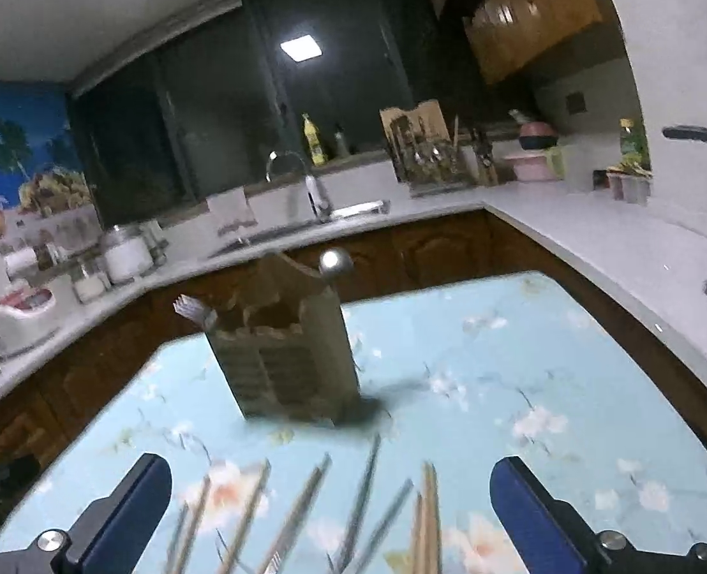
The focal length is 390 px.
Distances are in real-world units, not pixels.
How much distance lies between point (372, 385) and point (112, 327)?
1.291 meters

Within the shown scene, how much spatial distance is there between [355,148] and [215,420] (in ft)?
5.705

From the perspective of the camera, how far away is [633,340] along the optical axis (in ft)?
1.338

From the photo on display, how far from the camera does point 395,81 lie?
183.7 centimetres

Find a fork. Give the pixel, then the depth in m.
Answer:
[191,309], 0.428 m

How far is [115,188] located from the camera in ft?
7.090

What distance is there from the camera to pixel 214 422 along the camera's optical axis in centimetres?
45.8

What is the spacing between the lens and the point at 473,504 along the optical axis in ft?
0.836

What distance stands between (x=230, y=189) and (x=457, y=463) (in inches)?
82.17

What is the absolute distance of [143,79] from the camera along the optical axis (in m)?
1.960

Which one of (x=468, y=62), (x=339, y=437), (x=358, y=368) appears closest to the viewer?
(x=339, y=437)

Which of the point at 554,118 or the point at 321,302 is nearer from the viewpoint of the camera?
the point at 321,302

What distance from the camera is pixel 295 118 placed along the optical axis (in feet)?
6.423

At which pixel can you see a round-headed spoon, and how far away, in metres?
[335, 262], 0.414 metres

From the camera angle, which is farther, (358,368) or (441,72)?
(441,72)

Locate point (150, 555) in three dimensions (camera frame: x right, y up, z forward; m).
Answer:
(-0.180, -0.234, 0.254)

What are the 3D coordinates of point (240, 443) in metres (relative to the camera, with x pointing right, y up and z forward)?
(-0.127, -0.174, 0.403)

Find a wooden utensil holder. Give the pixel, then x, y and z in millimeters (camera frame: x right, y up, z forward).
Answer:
[288, 354], at (-65, -67, 386)

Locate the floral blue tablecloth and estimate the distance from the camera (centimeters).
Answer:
(575, 386), 35.1 centimeters

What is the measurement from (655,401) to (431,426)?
0.772 feet

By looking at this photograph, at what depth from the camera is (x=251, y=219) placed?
197.6 cm
